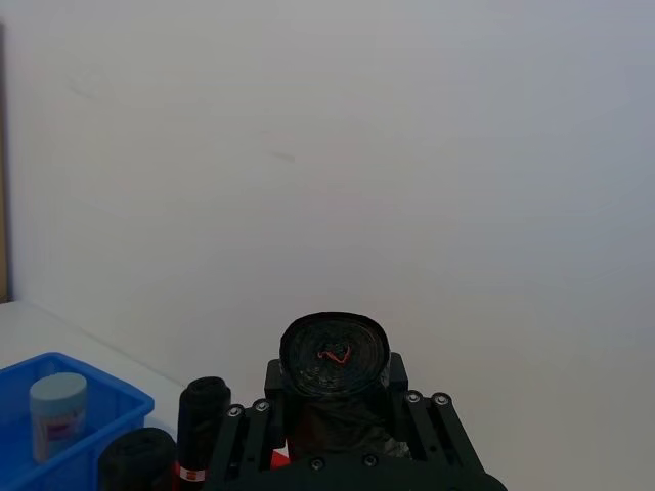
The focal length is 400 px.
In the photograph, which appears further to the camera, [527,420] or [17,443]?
[17,443]

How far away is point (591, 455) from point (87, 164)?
727 mm

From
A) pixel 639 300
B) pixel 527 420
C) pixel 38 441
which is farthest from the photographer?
pixel 38 441

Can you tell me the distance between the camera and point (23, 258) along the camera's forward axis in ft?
2.465

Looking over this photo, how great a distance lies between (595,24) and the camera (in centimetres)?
29.9

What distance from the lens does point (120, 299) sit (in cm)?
63.5

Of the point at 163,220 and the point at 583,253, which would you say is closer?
the point at 583,253

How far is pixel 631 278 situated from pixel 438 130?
19.6 cm

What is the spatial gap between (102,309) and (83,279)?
0.213 feet

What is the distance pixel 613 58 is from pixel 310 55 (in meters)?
0.268

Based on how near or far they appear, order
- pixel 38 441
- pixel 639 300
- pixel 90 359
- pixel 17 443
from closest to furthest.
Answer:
1. pixel 639 300
2. pixel 38 441
3. pixel 17 443
4. pixel 90 359

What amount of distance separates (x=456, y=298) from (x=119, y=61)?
54.8 cm

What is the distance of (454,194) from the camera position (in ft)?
1.205

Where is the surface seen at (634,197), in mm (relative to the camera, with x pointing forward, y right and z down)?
(301, 232, -36)

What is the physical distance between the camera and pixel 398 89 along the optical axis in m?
0.380

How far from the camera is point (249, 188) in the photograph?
48.5cm

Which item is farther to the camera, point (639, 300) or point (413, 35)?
point (413, 35)

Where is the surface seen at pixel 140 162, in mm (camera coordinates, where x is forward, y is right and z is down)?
(568, -262, -119)

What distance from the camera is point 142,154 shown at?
1.853 feet

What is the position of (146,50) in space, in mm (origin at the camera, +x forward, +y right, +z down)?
(536, -240, -262)

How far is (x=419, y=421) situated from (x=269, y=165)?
14.98 inches

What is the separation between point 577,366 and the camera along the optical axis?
33.5 centimetres

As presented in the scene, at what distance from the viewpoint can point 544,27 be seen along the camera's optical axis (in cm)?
31.5
